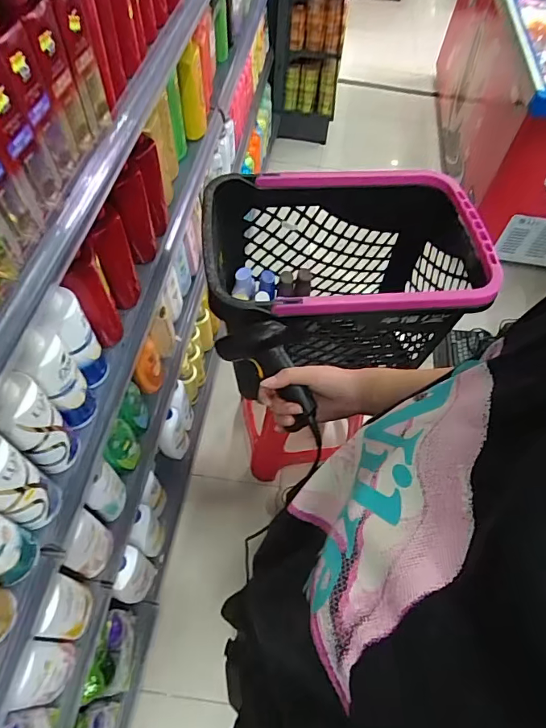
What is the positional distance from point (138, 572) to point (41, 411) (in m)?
0.641

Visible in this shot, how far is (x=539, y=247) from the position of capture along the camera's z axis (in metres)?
1.968

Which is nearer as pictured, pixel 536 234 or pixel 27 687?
pixel 27 687

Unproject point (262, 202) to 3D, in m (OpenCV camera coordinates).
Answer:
(-0.023, -0.362, 1.023)

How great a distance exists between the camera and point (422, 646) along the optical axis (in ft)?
0.773

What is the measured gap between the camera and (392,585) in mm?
268

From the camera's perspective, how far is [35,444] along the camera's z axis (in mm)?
641

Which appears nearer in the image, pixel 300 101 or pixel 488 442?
pixel 488 442

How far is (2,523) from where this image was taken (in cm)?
56.2

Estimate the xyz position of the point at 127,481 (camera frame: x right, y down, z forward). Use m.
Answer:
(-0.367, 0.296, 1.152)

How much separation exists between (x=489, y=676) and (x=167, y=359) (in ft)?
3.605

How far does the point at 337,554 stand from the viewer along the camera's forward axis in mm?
326

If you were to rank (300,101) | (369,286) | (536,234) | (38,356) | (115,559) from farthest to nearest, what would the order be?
(300,101) → (536,234) → (369,286) → (115,559) → (38,356)

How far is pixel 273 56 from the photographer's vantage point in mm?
2265

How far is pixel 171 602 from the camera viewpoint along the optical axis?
4.399ft

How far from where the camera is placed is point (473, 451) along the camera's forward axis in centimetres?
28.4

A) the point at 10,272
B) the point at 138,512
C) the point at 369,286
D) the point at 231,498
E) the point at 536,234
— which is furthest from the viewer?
the point at 536,234

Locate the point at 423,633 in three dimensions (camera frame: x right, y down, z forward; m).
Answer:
(0.079, 0.141, 0.239)

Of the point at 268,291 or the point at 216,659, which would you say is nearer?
the point at 268,291

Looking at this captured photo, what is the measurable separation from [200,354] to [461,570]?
1269 millimetres

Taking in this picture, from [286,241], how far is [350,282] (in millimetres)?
231

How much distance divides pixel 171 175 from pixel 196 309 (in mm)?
446

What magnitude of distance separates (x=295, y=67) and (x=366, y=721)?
2803mm
